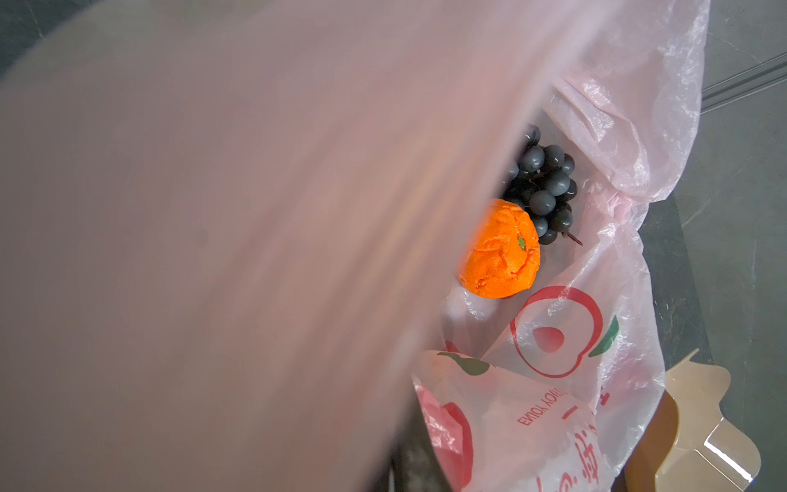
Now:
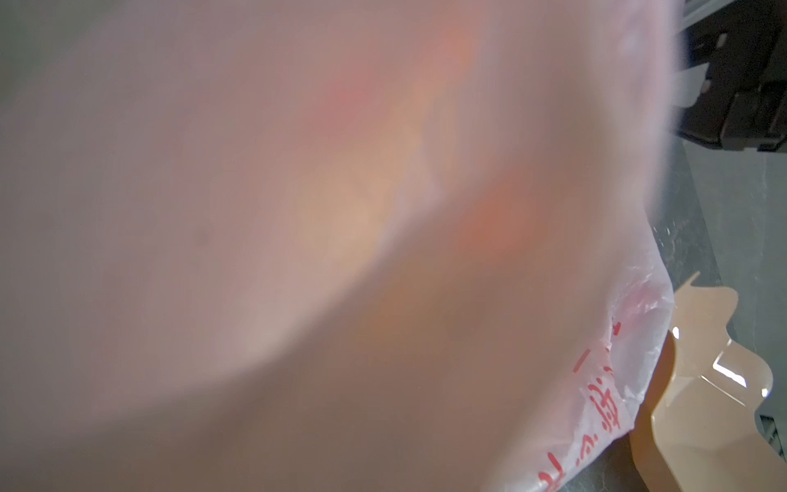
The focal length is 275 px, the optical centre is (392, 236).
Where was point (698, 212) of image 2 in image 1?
[693, 291]
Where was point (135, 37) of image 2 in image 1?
[287, 101]
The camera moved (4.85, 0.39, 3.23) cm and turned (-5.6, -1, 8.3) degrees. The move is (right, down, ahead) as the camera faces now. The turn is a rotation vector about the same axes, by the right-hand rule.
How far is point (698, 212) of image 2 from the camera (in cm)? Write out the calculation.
Same point in image 1: (693, 291)
Lens distortion: small
Without the rotation = (693, 291) rotated by (5.6, 1, -8.3) degrees = (705, 220)
Parallax in y = 220 − 212 = 8 px, too small to triangulate
Estimated depth ≈ 50.3 cm
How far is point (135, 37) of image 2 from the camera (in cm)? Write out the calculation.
Same point in image 1: (287, 101)
Lens distortion: small, but non-square pixels can throw off triangulation
Estimated depth ≈ 12.9 cm
